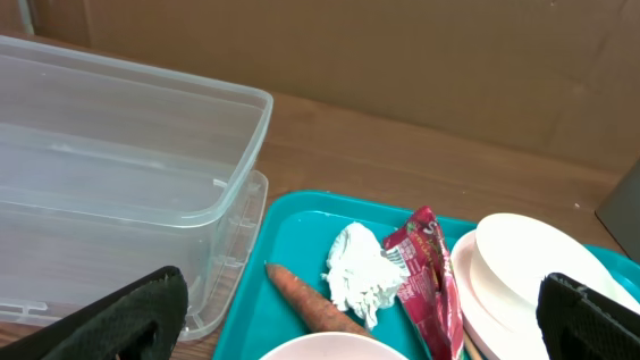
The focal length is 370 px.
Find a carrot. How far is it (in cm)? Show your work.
Location: (312, 300)
Edges: (304, 322), (322, 297)
Size in the image = sqrt((322 - 304)^2 + (322 - 297)^2) = 31 px
Actual size ≈ 2.0 cm
Depth = focal length * actual size / size in the image = 370 * 2.0 / 31 = 23.9 cm
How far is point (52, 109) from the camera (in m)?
0.34
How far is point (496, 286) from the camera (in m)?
0.28
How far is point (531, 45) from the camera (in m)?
0.55
